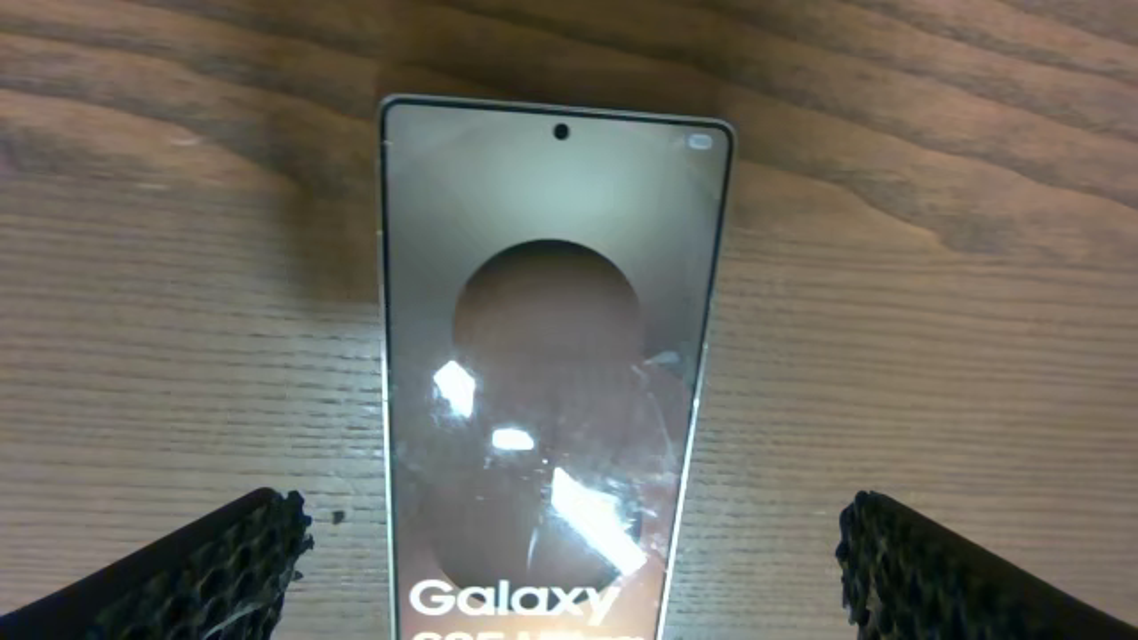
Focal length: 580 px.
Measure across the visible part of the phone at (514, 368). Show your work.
Physical size ≈ 8.0 cm
Edge pixels: (386, 368), (701, 368)
Apparent size = 701 - 386 = 315 px
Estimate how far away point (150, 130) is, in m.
0.125
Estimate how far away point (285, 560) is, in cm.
9.6
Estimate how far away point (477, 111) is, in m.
0.126
